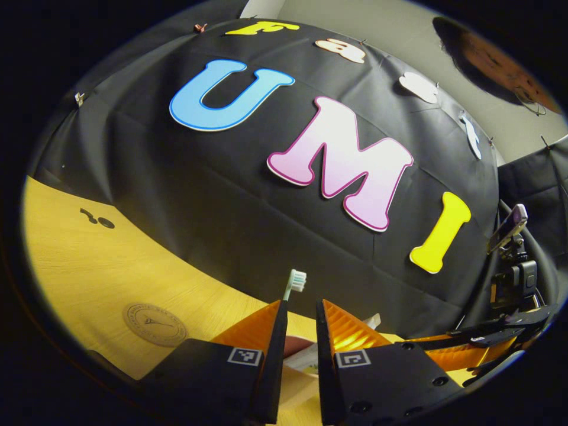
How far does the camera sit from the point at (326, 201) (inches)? About 17.4in.
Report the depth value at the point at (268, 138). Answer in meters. About 0.427m.
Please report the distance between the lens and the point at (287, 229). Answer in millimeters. About 439mm.
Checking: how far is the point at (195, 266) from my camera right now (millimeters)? About 444mm.
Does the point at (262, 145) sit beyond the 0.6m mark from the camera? No.
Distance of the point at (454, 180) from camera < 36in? Yes.
